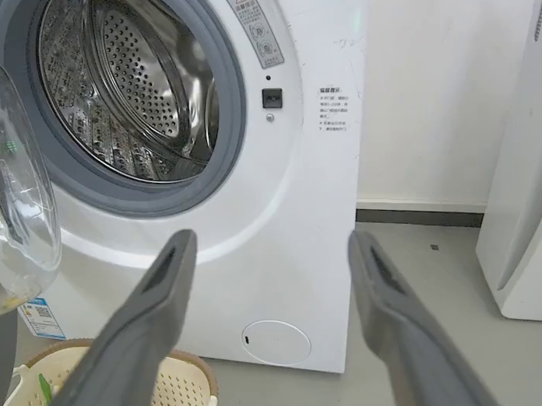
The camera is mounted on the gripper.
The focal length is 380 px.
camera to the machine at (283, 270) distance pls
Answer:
Roughly 53 cm from the viewpoint.
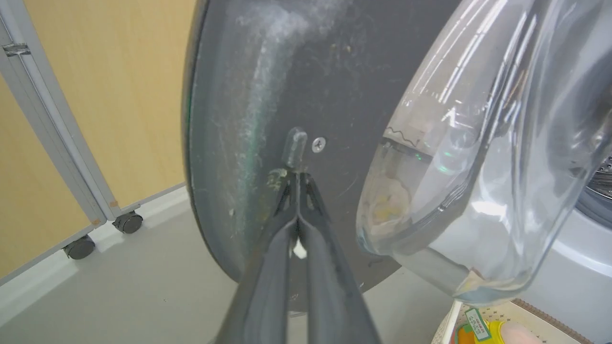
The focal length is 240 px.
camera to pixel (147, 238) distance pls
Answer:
Roughly 69 cm from the viewpoint.
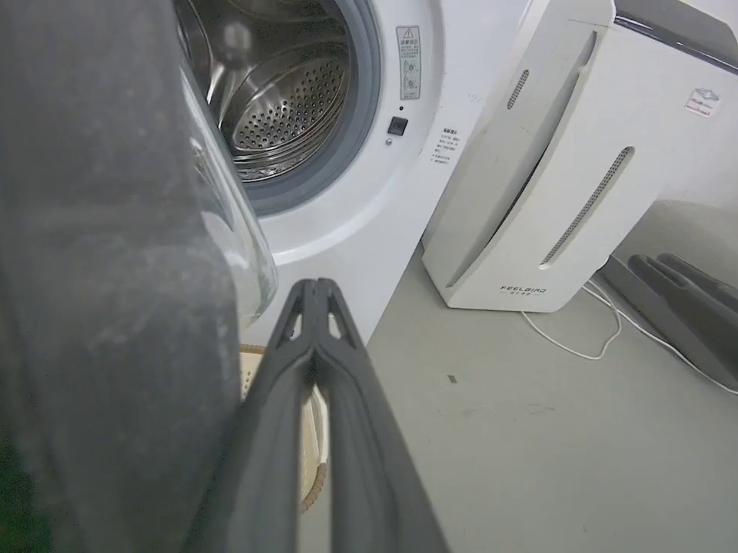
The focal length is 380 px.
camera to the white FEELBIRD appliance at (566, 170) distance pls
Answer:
Roughly 77 cm from the viewpoint.
